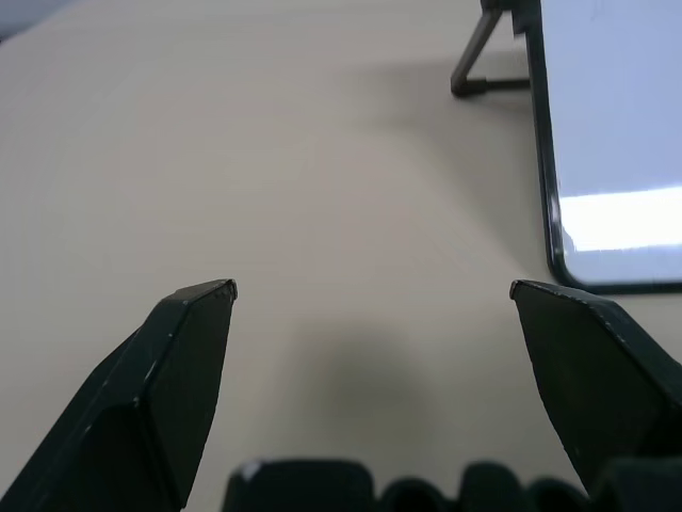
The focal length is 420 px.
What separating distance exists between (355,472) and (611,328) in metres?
0.05

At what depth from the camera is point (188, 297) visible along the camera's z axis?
7.7 centimetres

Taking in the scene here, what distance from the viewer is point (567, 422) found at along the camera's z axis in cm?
7.9

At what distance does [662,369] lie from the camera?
62 mm

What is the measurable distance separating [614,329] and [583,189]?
9.7 cm

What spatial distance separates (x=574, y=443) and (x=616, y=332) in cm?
2.4

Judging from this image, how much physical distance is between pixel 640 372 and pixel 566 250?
0.09m

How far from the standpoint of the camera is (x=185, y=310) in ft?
0.24

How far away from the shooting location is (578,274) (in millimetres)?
142

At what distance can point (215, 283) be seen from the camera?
9.6 cm

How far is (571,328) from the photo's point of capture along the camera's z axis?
0.08 m

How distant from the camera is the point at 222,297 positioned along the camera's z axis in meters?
0.09

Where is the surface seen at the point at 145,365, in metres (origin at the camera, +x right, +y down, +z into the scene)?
(-0.029, 0.016, 0.062)

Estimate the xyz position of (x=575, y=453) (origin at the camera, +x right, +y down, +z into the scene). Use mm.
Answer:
(43, 36, 76)

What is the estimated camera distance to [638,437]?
62 mm

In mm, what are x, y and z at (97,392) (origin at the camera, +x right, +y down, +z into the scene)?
(-34, 19, 58)

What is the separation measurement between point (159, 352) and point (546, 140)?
0.496 feet
